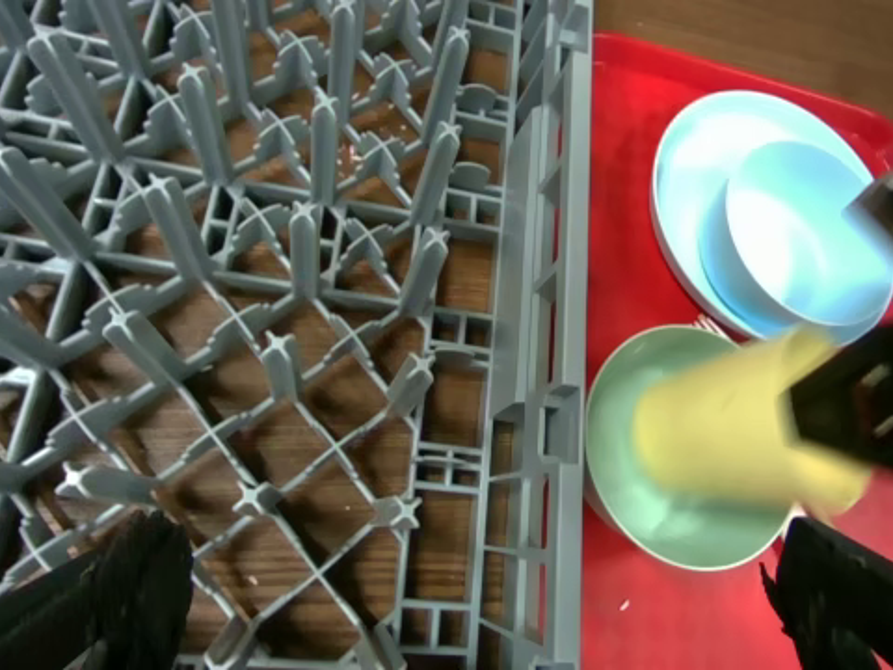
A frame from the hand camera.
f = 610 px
Coming at the yellow cup from the side nearest the gripper: is that from the left or right in the image?
a: right
b: left
b
Which half of the picture (right or left) would you mask so that the yellow cup disappears?
a: right
b: left
a
In an unaltered print of this photo, which half, left or right, should you tell a friend to check for the pale blue-white bowl at (x=800, y=257)?
a: right
b: left
a
